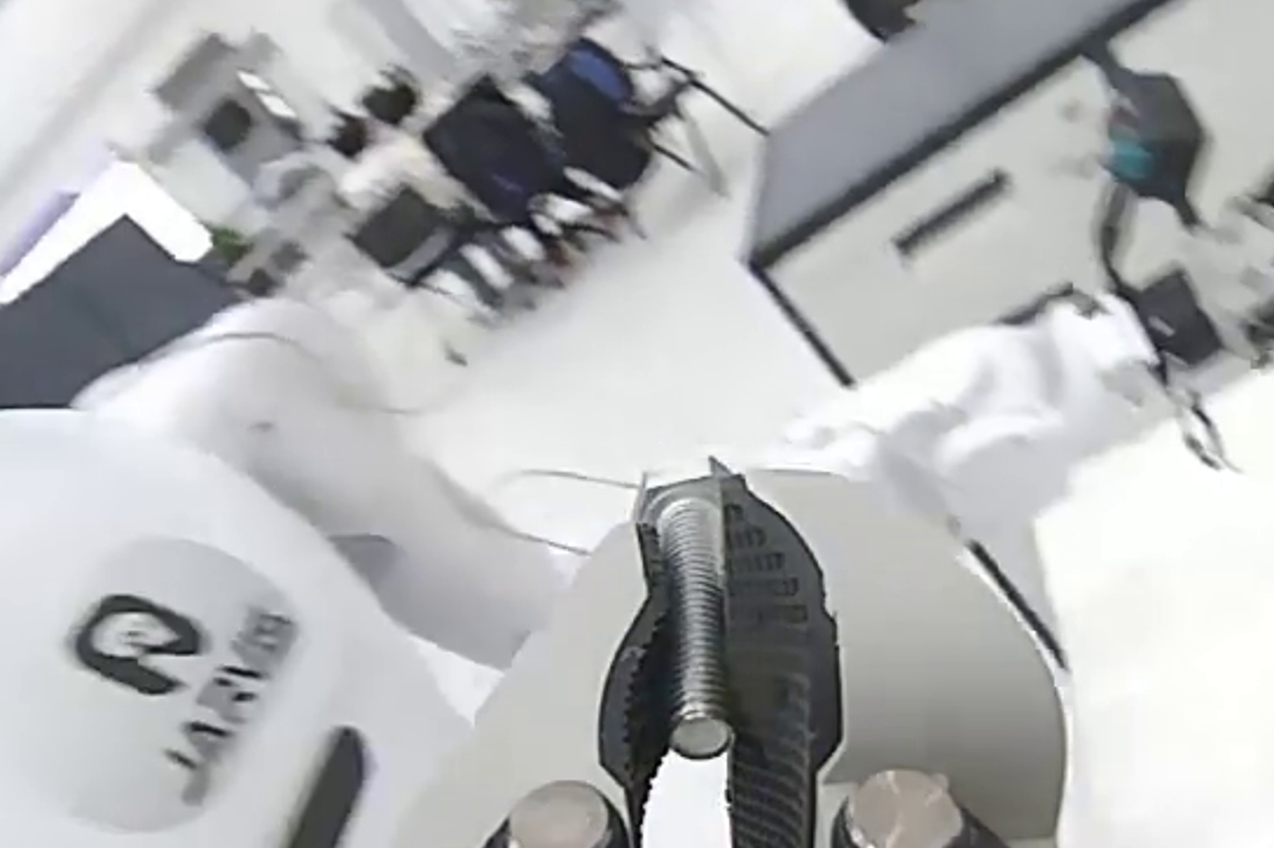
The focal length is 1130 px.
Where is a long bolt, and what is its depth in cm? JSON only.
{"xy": [688, 519], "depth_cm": 12.7}
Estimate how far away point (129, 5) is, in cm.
591.6
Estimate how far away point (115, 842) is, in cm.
28.2
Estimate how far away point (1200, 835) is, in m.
0.62
